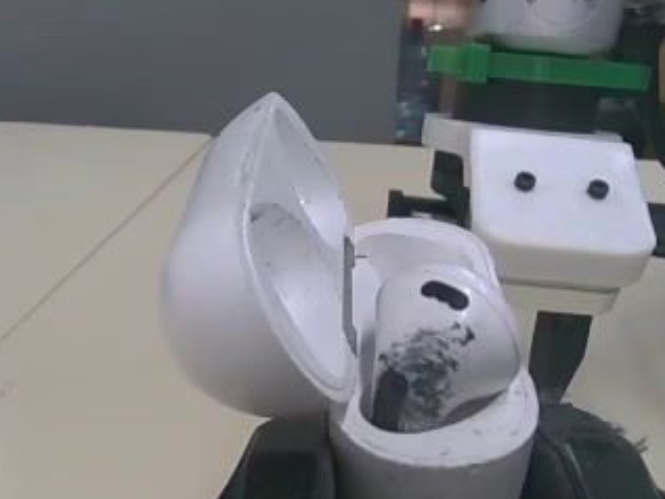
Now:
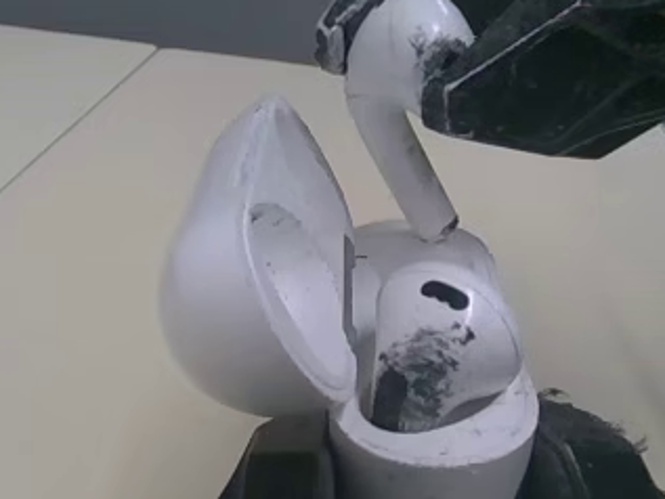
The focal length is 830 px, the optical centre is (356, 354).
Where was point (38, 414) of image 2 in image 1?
[75, 498]
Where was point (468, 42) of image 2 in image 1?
moved
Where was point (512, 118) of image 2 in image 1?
moved
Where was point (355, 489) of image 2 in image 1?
on the gripper
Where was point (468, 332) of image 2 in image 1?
moved
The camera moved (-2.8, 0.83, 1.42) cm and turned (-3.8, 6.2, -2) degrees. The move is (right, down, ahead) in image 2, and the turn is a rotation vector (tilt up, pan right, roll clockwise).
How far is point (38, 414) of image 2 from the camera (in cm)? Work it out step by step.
In image 1: (75, 498)
Lens distortion: small
With the camera's turn undone = (75, 498) rotated by (3.8, -6.2, 2) degrees = (-30, 435)
Shift in x = -30 − 38 = -68 px
Pixels from centre = -30 − 356 = -386 px
Depth = (focal length × move right − pixels from centre × move ahead) ÷ shift = (830 × (-2.8) − (-386) × 1.42) ÷ (-68) = (-2324 − (-548.12)) ÷ (-68) = -1775.88 ÷ (-68) = 26.1 cm
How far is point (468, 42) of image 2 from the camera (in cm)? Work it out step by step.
In image 1: it moved, so can't triangulate
Depth by eye ≈ 8.5 cm
